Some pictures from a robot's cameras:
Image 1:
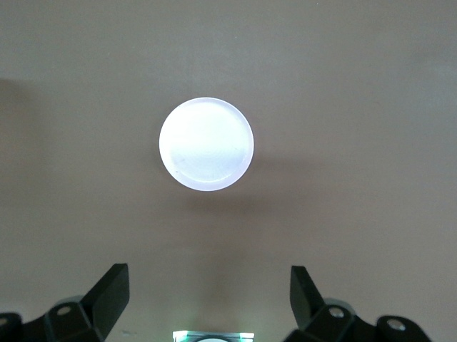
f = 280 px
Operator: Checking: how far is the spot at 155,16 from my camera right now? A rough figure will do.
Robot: 50cm
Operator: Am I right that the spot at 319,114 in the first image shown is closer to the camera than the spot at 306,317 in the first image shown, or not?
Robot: no
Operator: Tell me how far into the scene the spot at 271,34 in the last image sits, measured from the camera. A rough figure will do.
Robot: 51cm
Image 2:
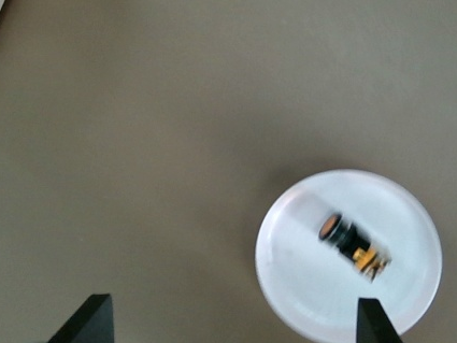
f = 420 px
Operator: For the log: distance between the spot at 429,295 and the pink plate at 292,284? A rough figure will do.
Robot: 14cm
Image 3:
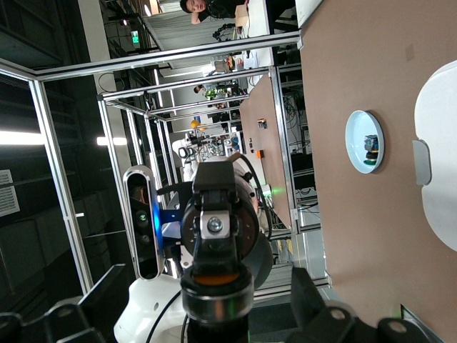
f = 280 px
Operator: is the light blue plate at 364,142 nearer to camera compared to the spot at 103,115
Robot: yes
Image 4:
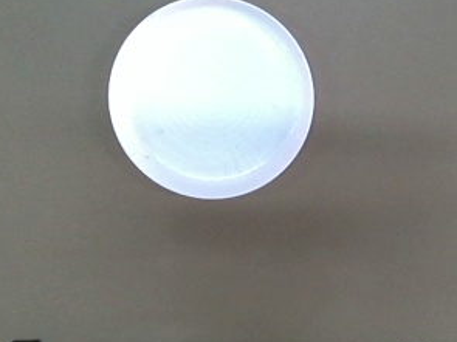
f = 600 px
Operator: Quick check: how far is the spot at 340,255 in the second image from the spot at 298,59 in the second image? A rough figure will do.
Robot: 21cm
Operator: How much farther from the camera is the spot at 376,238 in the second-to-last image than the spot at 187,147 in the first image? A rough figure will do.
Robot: 29cm
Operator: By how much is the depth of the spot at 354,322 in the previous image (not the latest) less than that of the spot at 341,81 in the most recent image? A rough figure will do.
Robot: 45cm
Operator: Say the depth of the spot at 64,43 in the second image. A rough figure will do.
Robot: 49cm
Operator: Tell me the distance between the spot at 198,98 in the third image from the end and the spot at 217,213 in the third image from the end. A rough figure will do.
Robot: 13cm
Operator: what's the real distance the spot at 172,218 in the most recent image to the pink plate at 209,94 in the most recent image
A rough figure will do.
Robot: 13cm
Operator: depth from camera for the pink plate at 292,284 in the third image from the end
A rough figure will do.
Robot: 44cm
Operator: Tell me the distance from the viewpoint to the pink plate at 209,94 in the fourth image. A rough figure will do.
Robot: 55cm
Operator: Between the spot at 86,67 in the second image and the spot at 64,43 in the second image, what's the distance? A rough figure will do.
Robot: 4cm
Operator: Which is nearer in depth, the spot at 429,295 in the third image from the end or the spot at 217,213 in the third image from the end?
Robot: the spot at 429,295 in the third image from the end
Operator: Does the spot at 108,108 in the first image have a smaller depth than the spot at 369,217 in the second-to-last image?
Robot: yes
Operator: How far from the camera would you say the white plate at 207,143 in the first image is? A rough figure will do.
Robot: 55cm
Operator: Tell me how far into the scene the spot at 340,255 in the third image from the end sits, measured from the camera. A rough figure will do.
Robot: 42cm
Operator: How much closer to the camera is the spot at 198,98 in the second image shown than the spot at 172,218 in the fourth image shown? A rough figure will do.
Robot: 13cm
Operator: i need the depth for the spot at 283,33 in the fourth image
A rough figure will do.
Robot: 53cm
